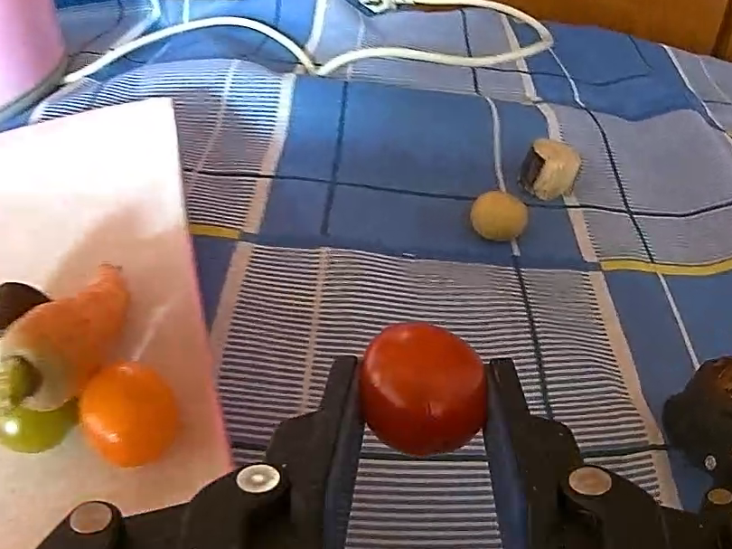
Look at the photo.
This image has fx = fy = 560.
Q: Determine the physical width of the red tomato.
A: 2.6 cm
